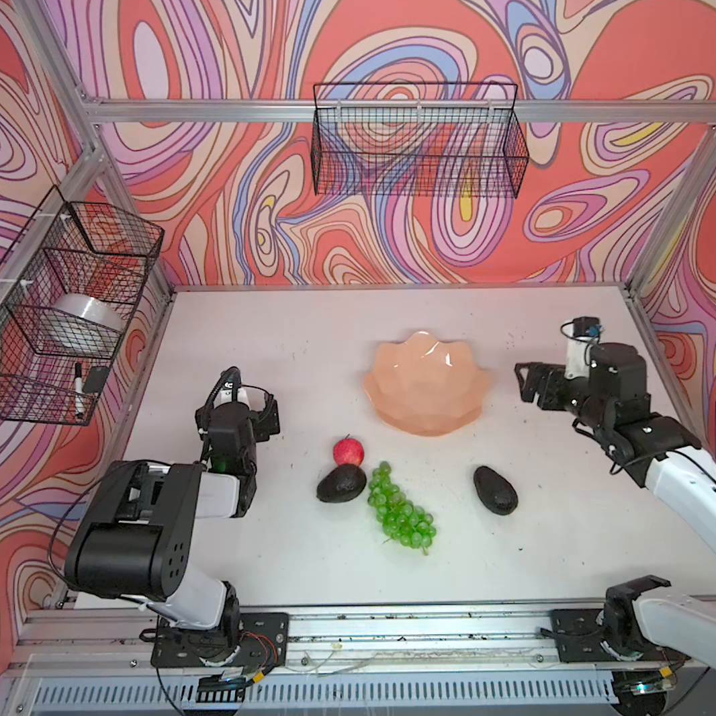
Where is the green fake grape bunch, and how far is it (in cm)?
(411, 525), 82.2 cm
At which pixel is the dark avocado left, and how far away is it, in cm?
(342, 483), 85.4 cm
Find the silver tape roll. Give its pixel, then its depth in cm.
(107, 316), 75.3 cm
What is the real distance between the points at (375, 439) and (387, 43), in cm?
71.9
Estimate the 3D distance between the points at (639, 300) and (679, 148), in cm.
41.0
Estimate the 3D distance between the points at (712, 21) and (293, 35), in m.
0.711
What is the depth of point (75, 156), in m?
0.917
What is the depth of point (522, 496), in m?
0.892
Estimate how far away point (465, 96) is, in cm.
93.5
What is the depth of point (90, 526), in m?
0.466
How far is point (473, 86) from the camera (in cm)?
92.1
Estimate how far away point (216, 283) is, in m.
1.259
